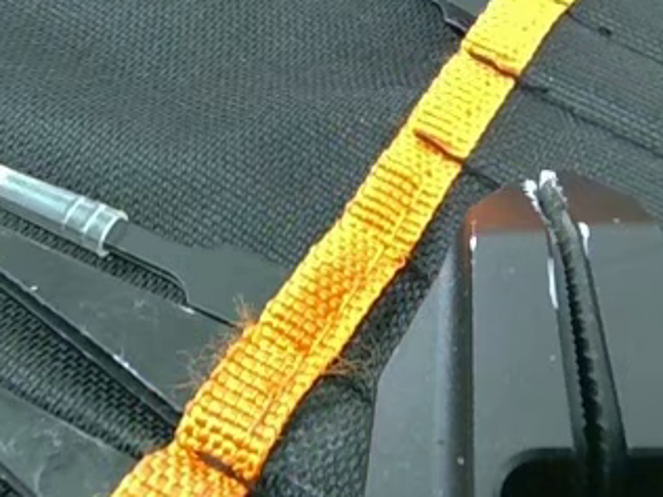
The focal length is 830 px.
Work out how far point (355, 248) is from the camera's viewpoint. Round it. Tell me briefly.
Around 10 centimeters.

From where the camera sits, does point (154, 326) lie nearer than point (147, 49)? (Y/N)
Y

Please report the distance between the lens and point (101, 454). Round it. Tell me briefly.
The depth is 10 centimeters.

What's the range from the camera to point (357, 3)? Round it. Tell me briefly.
The depth is 13 centimeters.

